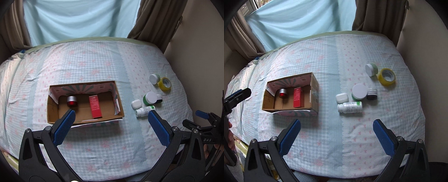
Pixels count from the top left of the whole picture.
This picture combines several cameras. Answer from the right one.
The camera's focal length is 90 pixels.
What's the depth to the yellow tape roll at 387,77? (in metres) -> 0.398 m.
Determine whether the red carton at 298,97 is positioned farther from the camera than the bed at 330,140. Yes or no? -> Yes.
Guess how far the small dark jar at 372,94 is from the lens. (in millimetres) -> 335 mm.
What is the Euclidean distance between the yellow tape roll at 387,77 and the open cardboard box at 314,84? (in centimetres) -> 37.4 cm.
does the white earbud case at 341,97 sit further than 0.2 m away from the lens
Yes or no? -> Yes.
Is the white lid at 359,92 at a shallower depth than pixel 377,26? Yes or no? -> Yes.
